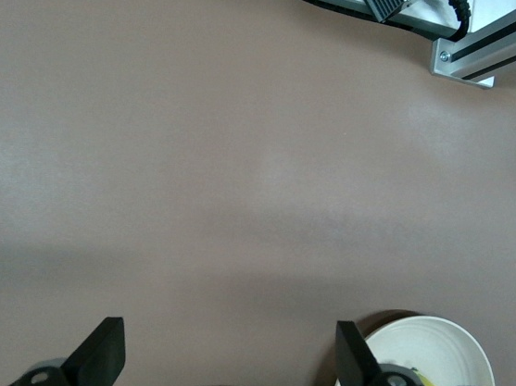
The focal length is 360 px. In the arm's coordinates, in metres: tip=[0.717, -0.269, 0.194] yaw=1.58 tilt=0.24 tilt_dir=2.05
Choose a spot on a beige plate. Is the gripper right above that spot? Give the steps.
Beige plate: pixel (426, 345)
Going straight down, the gripper lands at: (201, 269)
Error right in the image: about 0.249 m
Error up in the image: about -0.098 m
Image right, in the arm's axes = (cos(yaw), sin(yaw)) = (cos(1.58), sin(1.58)) = (-0.009, 1.000)
Image up, in the arm's axes = (-sin(yaw), cos(yaw)) = (-1.000, -0.009)
Move = error right * image right + error up * image up = 0.249 * (-0.009, 1.000) + (-0.098) * (-1.000, -0.009) = (0.096, 0.250) m
Goal = tip + move = (0.717, -0.269) + (0.096, 0.250) = (0.813, -0.019) m
Distance to move = sqrt(0.096^2 + 0.250^2) = 0.268 m
Lined up (within 0.02 m)? 0.268 >= 0.02, so no
